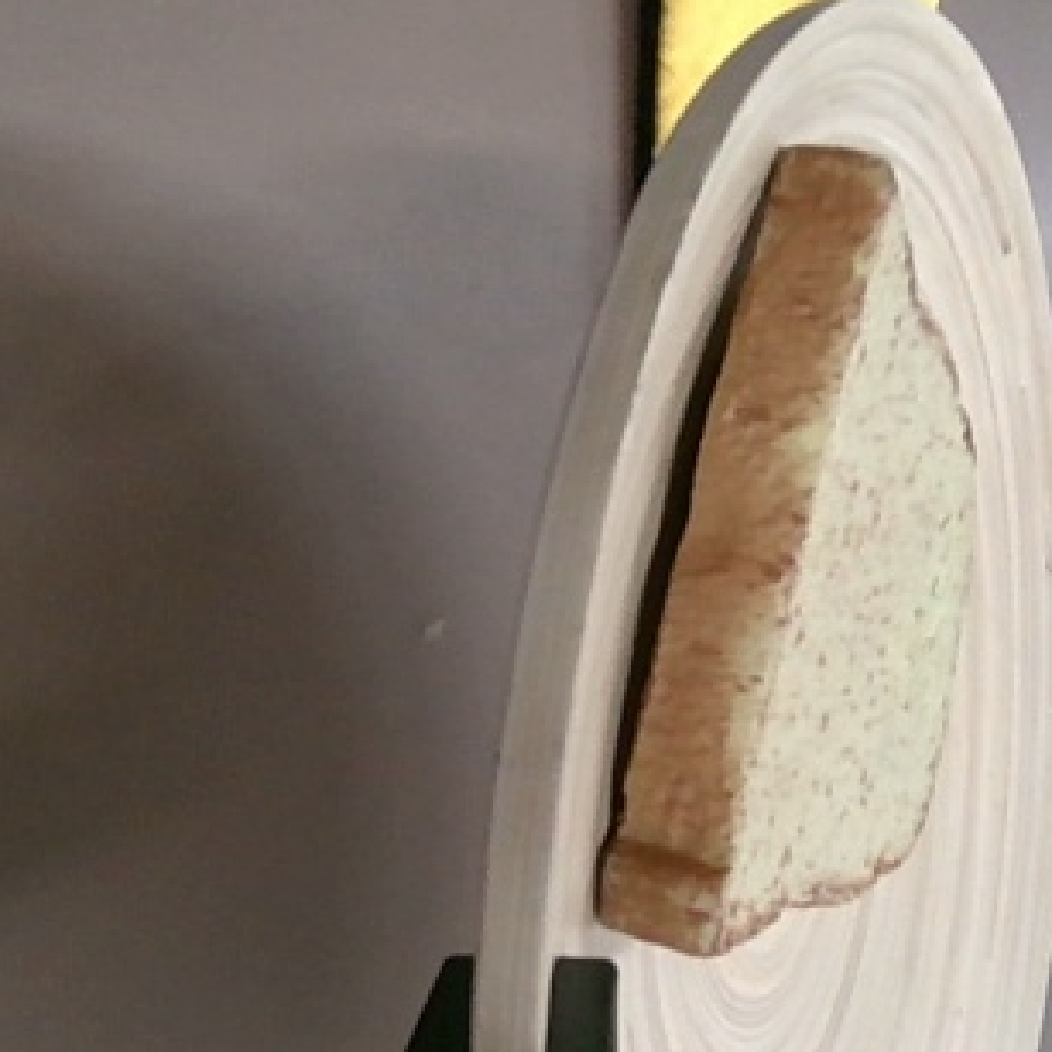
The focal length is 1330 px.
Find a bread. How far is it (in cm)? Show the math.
Pixel: (793, 707)
Endpoints: (749, 935), (885, 166)
Size in pixels = sqrt((885 - 749)^2 + (935 - 166)^2) = 781 px
Physical size ≈ 10.6 cm
Distance = focal length * physical size / size in pixels = 1330 * 10.6 / 781 = 18.1 cm
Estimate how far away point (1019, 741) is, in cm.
34.8
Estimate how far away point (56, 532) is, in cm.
28.7
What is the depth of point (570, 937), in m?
0.154
